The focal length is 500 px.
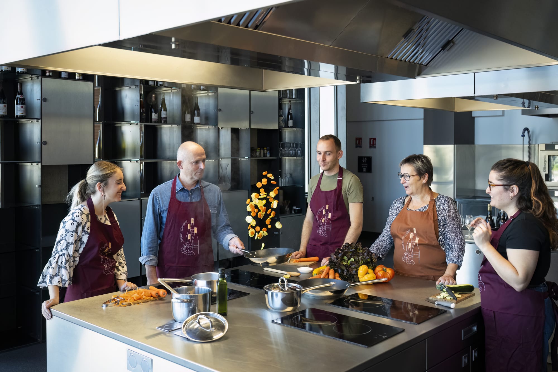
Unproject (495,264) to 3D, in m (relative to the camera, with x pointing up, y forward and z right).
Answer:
(-0.36, 2.30, 0.99)

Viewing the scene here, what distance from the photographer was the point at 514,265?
2.29 metres

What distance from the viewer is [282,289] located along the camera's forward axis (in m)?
2.31

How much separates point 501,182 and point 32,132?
4024 mm

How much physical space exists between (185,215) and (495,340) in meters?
2.01

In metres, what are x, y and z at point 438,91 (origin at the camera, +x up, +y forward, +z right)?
(0.49, 2.63, 0.83)

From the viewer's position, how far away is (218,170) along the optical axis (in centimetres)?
609

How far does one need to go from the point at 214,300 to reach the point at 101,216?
3.23ft

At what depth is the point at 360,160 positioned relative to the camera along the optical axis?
1102 cm

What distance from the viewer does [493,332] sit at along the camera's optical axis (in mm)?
2393

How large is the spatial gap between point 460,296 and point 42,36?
7.18 feet

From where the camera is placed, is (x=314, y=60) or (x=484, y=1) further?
(x=314, y=60)

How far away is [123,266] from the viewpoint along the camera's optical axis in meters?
3.07

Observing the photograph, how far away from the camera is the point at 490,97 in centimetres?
285

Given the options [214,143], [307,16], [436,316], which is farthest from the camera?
[214,143]

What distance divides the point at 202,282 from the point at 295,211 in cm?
491

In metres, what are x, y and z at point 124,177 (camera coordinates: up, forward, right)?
(0.09, 5.38, -1.65)

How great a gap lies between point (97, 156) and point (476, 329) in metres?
4.10

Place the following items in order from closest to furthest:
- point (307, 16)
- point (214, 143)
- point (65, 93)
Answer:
1. point (307, 16)
2. point (65, 93)
3. point (214, 143)

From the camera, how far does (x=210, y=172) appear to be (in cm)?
595

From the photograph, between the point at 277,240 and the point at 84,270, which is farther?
the point at 277,240

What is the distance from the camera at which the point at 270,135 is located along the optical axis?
270 inches

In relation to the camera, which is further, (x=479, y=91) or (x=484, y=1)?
(x=479, y=91)
